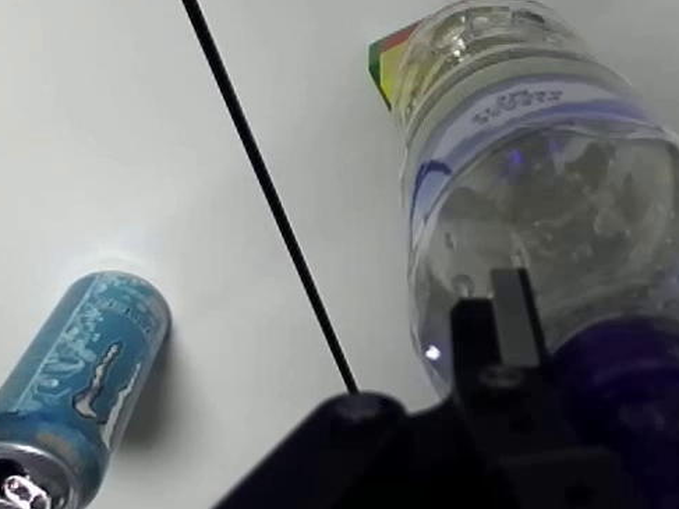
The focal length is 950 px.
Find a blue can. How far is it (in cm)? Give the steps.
Pixel: (75, 392)
Endpoints: (13, 370), (121, 437)
Span in the image = √((121 − 13)² + (437 − 370)²) = 127 px
True span ≈ 6.3 cm
Depth = focal length × true span ÷ span in the image = 950 × 6.3 ÷ 127 = 47.1 cm
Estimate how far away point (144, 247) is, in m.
0.576
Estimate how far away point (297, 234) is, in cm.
57.5
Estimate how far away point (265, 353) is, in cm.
61.1
